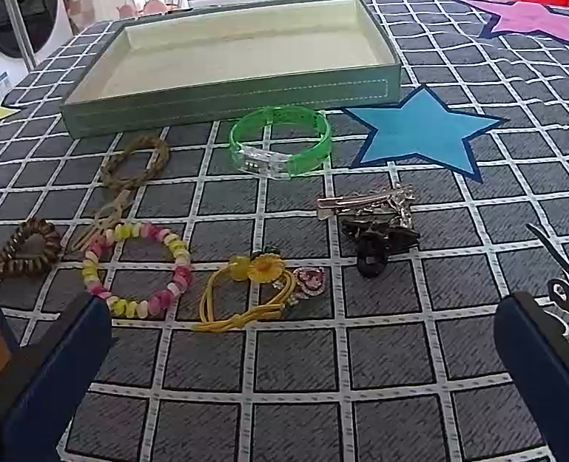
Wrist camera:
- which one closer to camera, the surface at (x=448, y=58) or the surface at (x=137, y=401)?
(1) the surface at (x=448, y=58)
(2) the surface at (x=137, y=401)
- 2
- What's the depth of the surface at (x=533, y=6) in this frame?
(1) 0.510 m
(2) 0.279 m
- 1
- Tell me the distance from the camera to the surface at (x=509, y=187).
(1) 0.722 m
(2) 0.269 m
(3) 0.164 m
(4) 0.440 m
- 2
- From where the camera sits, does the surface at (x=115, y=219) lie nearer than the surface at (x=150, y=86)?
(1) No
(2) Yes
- 2
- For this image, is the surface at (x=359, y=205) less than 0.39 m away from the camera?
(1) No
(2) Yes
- 2
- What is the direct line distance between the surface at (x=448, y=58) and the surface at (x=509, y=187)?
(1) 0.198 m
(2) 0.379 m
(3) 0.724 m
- 1
